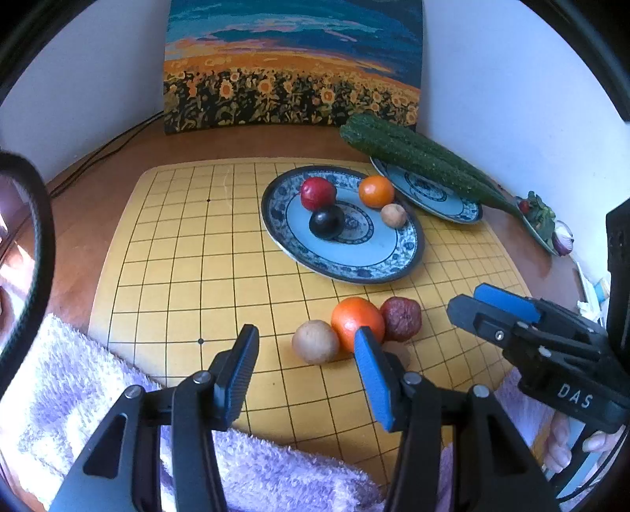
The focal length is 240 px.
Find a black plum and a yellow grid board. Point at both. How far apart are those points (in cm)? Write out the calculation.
Black plum: pixel (326, 222), depth ≈ 18.1 cm
Yellow grid board: pixel (189, 275), depth ≈ 16.2 cm
Offset in the image plane ≈ 10.9 cm
Depth offset = 18.1 - 16.2 = 1.9 cm
Straight-line distance = √(offset in the image plane² + depth offset²) = √(10.9² + 1.9²) = 11.1 cm
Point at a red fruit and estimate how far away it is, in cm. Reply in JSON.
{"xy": [318, 193], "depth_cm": 19.4}
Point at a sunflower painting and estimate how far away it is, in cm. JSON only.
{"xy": [291, 71], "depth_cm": 30.2}
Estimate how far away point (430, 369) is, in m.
0.15
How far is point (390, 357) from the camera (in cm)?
8.9
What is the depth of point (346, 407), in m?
0.13
